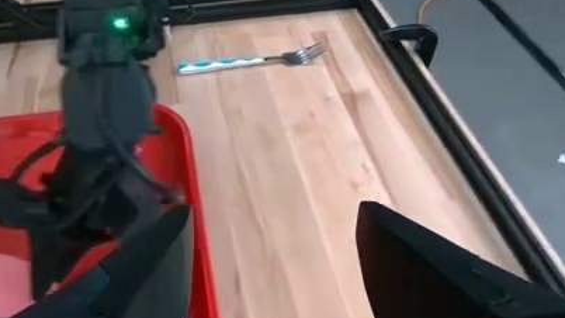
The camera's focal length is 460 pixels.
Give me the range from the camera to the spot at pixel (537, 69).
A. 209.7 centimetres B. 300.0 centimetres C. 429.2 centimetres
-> A.
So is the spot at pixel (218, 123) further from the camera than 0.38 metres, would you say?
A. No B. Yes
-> B.
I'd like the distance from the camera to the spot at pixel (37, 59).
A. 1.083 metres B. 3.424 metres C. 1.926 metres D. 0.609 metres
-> D.
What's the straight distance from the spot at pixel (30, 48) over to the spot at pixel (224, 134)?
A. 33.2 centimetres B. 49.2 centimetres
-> A.
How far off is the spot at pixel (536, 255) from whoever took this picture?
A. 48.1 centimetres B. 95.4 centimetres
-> A.
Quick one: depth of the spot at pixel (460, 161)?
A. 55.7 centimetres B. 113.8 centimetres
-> A.
